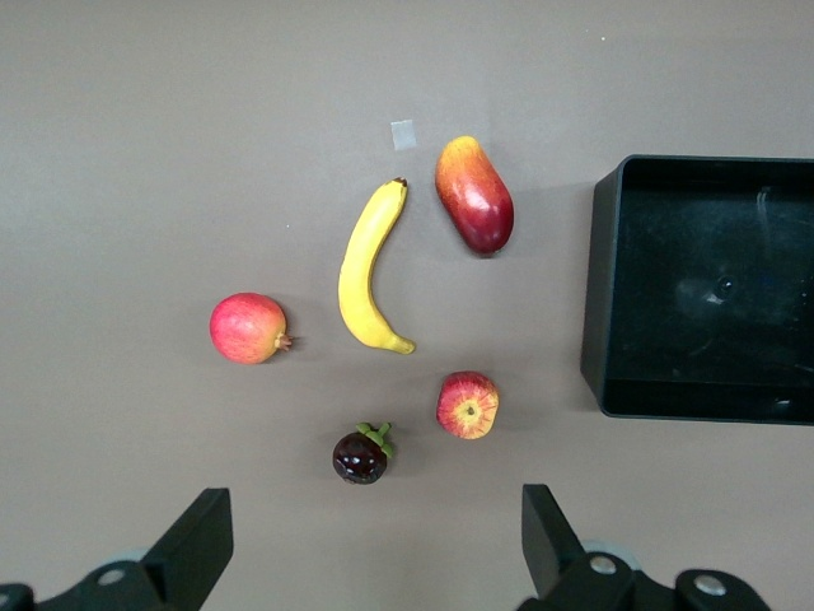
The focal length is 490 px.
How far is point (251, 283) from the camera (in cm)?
56.3
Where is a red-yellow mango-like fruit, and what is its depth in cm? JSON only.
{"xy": [471, 187], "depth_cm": 48.3}
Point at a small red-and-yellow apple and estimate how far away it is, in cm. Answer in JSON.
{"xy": [467, 400], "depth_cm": 50.6}
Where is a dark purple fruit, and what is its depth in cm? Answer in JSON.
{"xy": [360, 452], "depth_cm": 53.3}
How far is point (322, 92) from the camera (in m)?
0.527
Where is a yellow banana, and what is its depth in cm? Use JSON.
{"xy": [363, 318], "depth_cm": 53.0}
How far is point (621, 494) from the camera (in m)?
0.578
